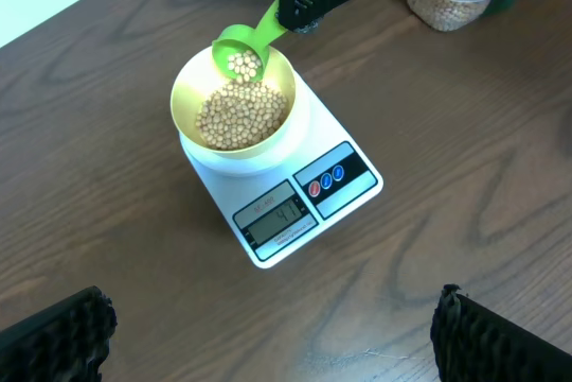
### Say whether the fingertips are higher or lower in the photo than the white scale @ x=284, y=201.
lower

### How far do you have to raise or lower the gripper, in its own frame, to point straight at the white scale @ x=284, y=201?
87 millimetres down

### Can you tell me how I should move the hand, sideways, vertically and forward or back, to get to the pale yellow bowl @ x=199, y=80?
77 millimetres left, 20 millimetres up, 290 millimetres forward

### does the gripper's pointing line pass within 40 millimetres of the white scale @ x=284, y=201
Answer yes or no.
no

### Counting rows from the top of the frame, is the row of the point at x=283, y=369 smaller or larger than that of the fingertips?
larger

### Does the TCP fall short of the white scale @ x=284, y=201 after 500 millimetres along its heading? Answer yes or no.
no

